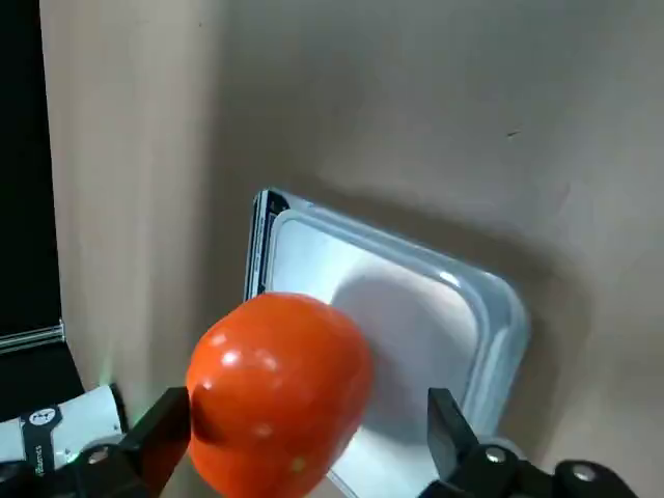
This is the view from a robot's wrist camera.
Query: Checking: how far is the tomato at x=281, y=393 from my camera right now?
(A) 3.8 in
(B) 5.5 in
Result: (B)
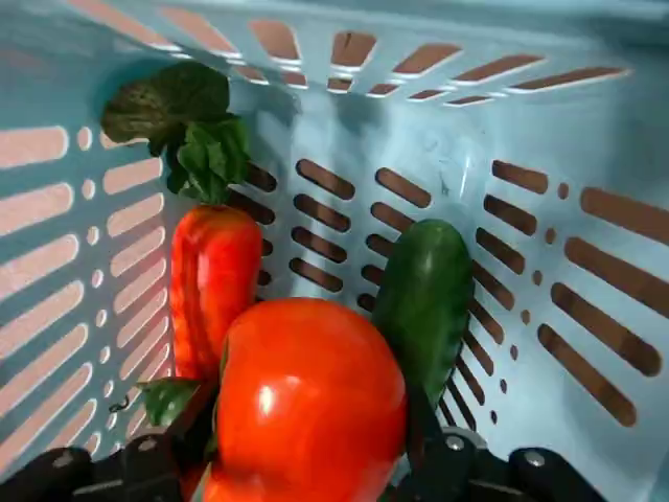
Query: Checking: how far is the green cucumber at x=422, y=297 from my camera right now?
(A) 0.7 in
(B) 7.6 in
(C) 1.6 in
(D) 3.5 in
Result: (B)
